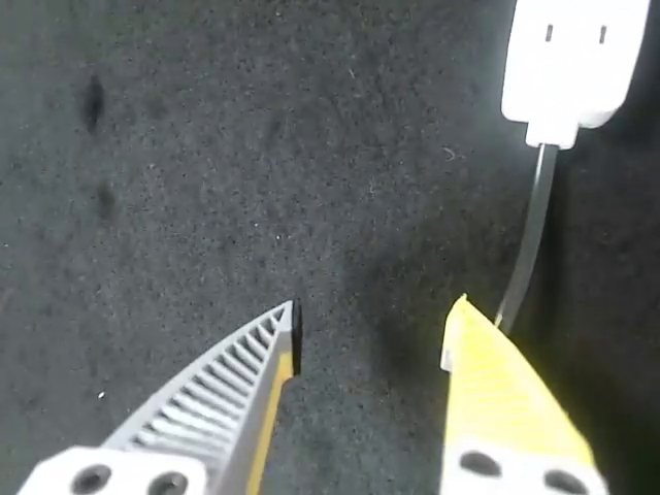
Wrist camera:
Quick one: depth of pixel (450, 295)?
around 5.4 inches

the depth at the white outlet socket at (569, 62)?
around 4.5 inches

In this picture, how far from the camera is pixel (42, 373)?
around 7.3 inches

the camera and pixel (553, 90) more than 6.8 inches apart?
no

